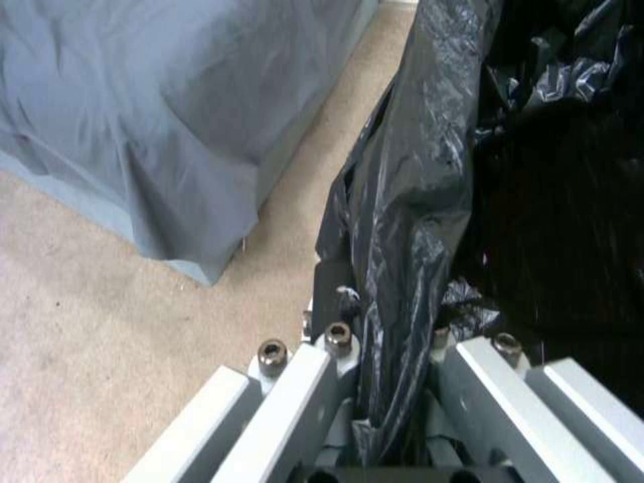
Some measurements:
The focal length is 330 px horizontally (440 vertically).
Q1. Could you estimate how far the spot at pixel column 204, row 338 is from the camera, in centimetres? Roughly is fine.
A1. 53 centimetres.

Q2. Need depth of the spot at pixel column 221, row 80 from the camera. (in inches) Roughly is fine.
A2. 16 inches.

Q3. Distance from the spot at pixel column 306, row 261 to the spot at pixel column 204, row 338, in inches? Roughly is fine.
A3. 7 inches.

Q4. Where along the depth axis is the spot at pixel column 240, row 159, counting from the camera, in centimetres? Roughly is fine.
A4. 45 centimetres.

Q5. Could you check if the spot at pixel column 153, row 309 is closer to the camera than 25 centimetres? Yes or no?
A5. No.

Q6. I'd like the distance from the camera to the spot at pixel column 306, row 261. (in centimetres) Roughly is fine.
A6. 57 centimetres.

